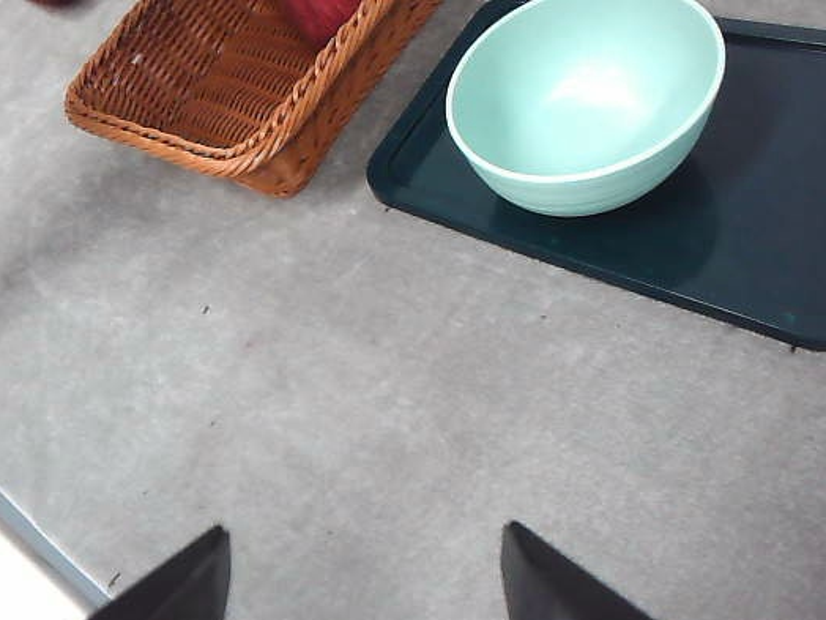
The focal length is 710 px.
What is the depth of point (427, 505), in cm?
31.8
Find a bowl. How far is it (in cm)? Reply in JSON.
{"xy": [585, 98], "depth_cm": 37.2}
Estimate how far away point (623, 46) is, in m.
0.35
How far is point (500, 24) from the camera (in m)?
0.35
